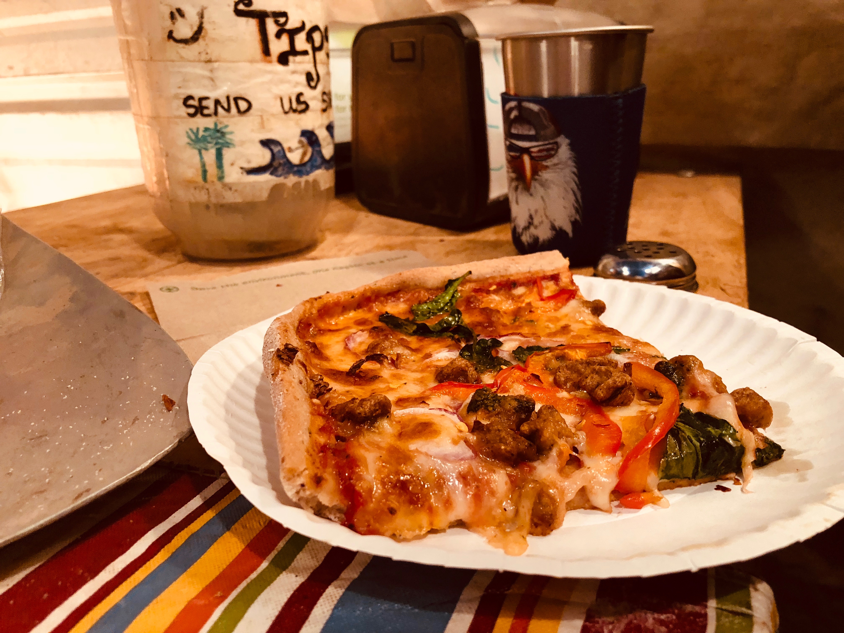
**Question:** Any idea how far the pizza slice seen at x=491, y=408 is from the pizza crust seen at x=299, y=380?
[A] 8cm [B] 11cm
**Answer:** [A]

